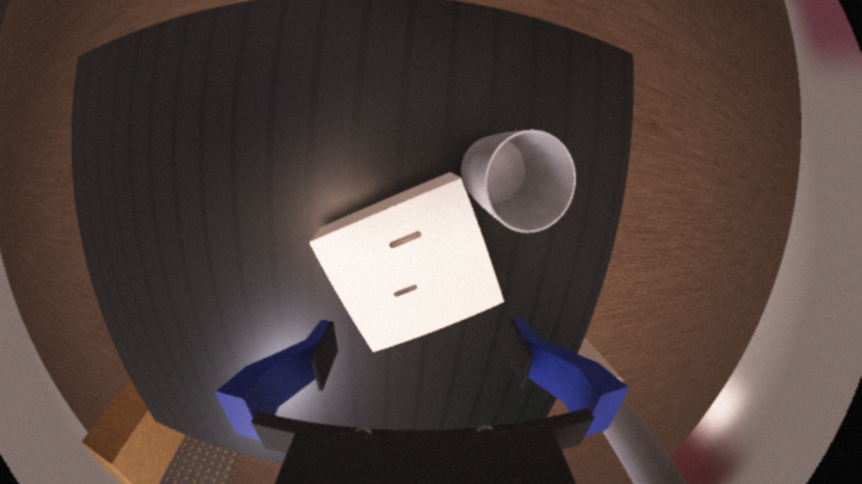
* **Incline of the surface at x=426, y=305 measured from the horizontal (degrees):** 0
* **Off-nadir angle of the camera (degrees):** 20
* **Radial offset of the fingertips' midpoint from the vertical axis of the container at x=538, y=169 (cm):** 10.4
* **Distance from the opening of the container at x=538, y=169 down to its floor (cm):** 7.9
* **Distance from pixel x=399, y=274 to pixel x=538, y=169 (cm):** 14.9
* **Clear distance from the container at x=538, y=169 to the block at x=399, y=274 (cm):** 0.5
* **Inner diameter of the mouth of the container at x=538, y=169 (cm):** 6.7
